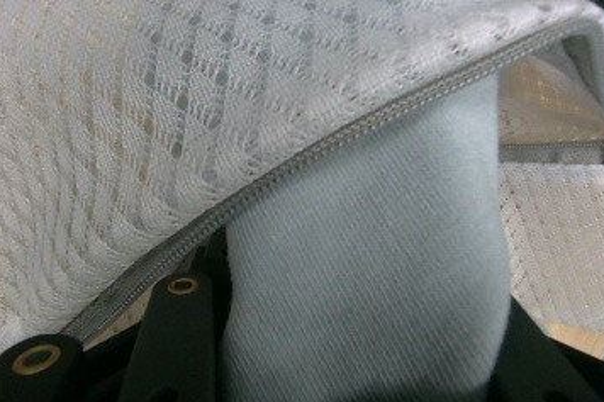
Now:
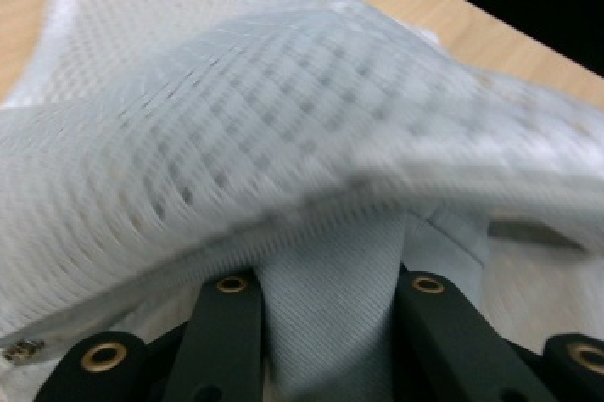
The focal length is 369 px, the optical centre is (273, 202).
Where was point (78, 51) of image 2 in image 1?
out of view
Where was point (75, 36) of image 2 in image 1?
out of view
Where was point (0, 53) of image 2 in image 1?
out of view
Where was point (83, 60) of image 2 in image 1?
out of view
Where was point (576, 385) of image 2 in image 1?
on the gripper
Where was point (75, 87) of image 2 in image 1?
out of view
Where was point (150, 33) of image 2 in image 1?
out of view
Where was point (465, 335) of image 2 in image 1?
on the gripper
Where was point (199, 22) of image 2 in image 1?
out of view
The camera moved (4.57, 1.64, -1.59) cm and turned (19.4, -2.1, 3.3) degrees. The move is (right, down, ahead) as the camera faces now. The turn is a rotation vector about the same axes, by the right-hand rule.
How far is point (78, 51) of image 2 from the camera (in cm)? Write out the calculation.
In image 1: out of view, so can't triangulate
Depth ~ 21.8 cm
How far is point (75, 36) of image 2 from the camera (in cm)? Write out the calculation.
In image 1: out of view, so can't triangulate
Depth ~ 22.5 cm
